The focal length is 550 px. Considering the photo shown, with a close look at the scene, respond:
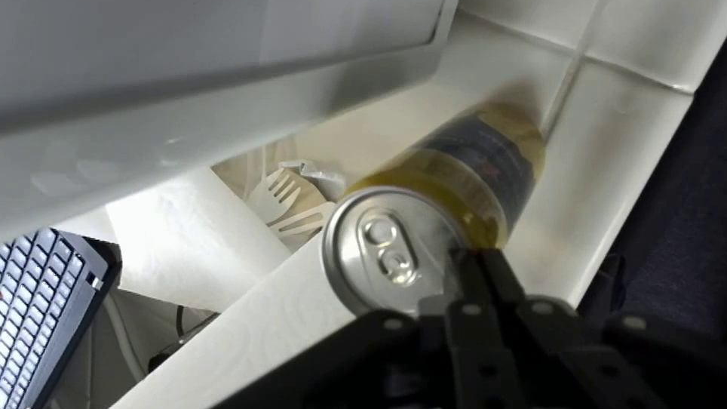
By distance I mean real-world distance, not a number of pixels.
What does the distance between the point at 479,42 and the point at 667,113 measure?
9.6 cm

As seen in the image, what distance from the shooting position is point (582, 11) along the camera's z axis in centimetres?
26.1

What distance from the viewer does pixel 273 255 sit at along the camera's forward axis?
1.167 feet

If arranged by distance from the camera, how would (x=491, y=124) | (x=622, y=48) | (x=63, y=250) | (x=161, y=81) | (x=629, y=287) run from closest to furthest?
1. (x=161, y=81)
2. (x=491, y=124)
3. (x=622, y=48)
4. (x=63, y=250)
5. (x=629, y=287)

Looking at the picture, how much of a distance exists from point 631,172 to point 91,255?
0.401 metres

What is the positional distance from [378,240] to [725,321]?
53.4cm

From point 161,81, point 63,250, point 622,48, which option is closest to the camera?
point 161,81

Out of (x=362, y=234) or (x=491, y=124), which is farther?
(x=491, y=124)

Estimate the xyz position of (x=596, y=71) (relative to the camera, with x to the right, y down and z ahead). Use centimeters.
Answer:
(11.2, -6.3, 26.5)

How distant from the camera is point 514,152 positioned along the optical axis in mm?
225

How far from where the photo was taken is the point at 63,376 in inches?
21.82

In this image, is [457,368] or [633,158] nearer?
[457,368]

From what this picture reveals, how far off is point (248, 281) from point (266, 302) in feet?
0.380

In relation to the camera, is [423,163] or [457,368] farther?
[423,163]

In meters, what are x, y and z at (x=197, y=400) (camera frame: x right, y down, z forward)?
(-0.056, 0.067, 0.186)

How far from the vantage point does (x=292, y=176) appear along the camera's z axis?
357 mm

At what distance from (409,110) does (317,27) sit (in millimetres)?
152

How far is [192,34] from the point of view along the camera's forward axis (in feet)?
0.396

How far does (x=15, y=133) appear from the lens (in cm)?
9.1

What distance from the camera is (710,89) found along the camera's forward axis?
52.5 cm

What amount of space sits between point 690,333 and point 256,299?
0.176m

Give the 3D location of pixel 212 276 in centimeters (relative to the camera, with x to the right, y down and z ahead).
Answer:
(-10.0, 4.8, 36.5)

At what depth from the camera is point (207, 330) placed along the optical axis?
0.753 ft
